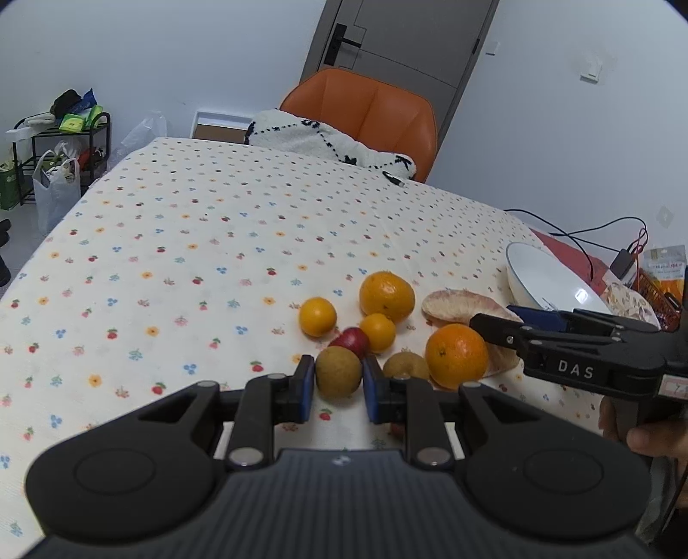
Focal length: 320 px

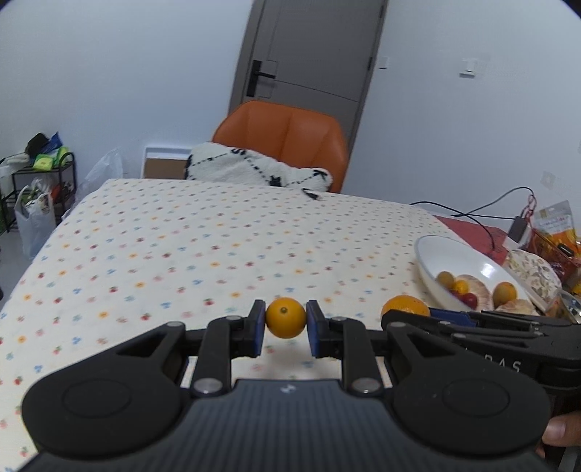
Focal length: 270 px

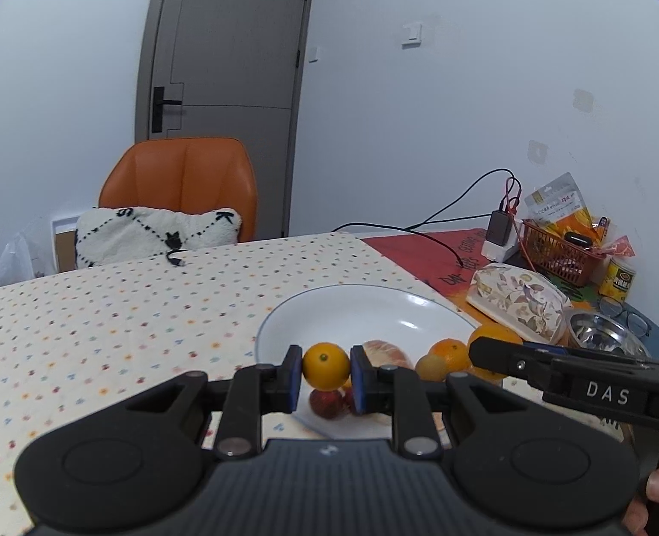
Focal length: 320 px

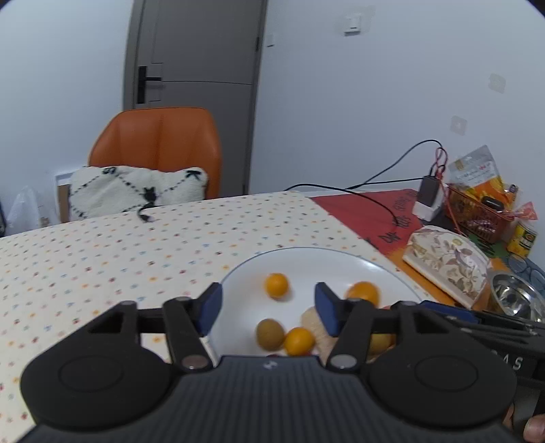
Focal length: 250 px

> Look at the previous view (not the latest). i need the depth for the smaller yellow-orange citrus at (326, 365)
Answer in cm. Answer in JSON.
{"value_cm": 13.5}
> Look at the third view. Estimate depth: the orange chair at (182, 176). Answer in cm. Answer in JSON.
{"value_cm": 81.9}
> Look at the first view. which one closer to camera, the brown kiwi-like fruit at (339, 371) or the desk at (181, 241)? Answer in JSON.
{"value": "brown kiwi-like fruit"}
